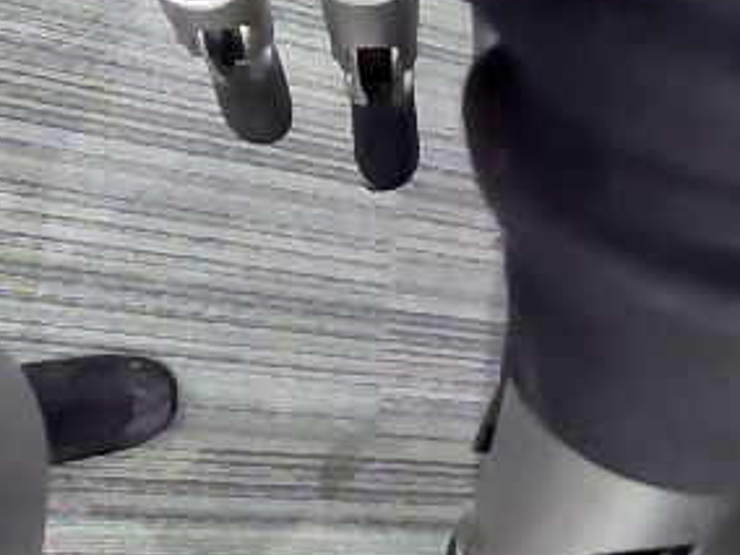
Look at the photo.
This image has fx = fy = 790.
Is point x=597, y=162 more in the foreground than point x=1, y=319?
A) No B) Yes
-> B
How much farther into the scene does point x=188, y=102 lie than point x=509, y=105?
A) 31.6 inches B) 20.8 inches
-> B
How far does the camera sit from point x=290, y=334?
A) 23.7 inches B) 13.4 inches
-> A
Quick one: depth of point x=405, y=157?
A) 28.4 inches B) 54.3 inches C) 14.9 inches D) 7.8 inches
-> D
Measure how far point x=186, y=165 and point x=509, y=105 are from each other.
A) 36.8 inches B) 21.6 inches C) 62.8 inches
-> B
